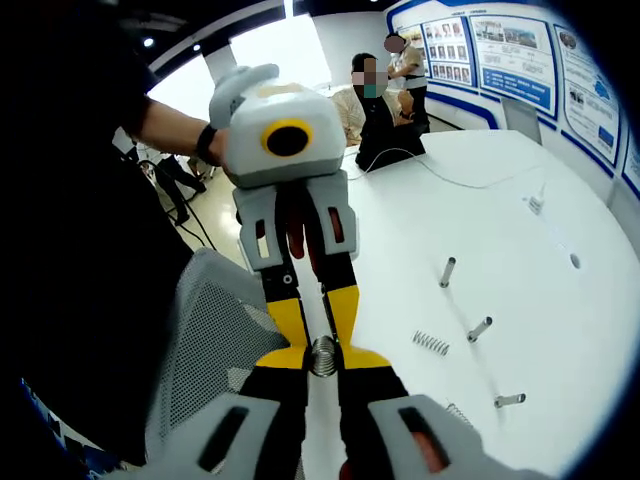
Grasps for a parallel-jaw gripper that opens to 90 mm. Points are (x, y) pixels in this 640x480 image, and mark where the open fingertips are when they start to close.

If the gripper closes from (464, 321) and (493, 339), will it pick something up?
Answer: Yes

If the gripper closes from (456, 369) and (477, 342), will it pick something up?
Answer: No

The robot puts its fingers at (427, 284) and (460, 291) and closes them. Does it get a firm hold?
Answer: No

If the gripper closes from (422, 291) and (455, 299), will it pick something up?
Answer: No

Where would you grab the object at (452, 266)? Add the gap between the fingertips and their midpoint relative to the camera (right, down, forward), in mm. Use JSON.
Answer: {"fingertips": [[436, 270], [458, 275]], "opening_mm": 34, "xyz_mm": [177, 36, 265]}

